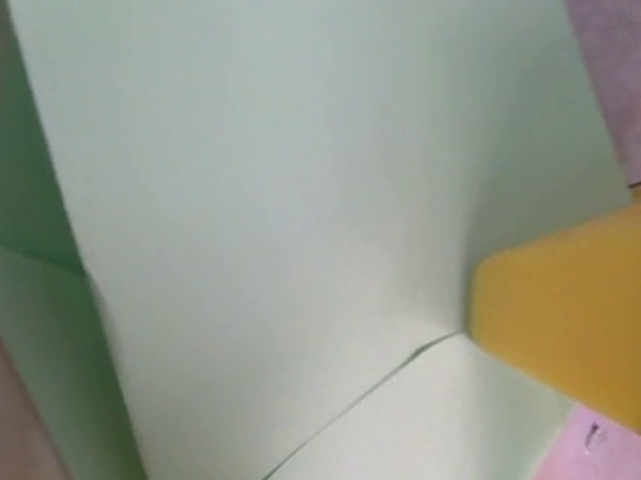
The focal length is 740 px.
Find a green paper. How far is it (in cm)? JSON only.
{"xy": [10, 229], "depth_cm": 7.2}
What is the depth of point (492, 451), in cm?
13.6
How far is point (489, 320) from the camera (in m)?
0.105
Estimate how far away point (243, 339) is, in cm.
9.1
